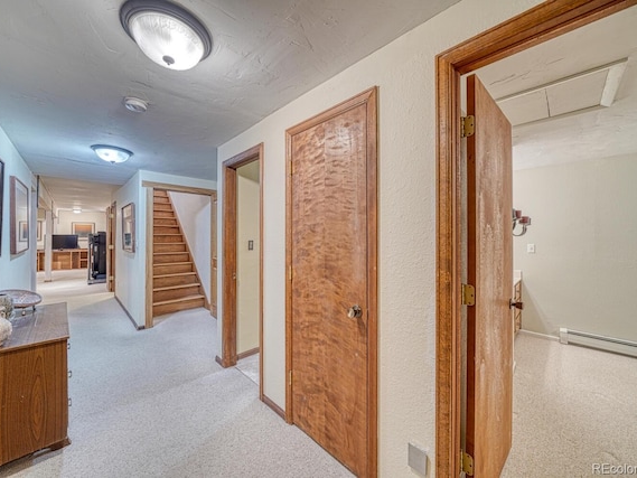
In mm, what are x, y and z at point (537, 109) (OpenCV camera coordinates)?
(1532, -911, 2000)

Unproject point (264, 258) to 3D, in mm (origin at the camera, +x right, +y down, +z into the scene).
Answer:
(-425, 149, 2122)

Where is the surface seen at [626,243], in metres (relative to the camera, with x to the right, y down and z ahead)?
(3.30, 0.05, 3.12)

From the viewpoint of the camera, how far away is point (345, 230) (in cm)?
153

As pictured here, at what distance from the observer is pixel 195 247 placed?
5.26 metres

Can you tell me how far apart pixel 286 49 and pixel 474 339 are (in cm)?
159

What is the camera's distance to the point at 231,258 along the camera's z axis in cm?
265

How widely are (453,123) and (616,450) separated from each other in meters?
2.21

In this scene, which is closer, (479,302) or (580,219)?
(479,302)

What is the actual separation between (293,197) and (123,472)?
6.01 feet

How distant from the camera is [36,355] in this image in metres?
1.49

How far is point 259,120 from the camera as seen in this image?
2.14m

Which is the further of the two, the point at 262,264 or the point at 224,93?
the point at 262,264

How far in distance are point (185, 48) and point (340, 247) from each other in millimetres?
1205

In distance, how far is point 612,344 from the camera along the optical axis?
3153 millimetres

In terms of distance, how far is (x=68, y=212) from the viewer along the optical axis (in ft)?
32.5

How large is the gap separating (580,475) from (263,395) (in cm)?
194

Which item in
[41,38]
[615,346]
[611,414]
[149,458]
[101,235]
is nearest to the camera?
[41,38]

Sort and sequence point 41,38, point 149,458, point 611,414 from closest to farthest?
1. point 41,38
2. point 149,458
3. point 611,414

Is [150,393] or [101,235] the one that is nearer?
[150,393]

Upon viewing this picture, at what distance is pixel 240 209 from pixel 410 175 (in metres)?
1.97

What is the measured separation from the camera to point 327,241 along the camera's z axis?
5.35ft

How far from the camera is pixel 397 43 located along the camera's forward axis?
1293mm
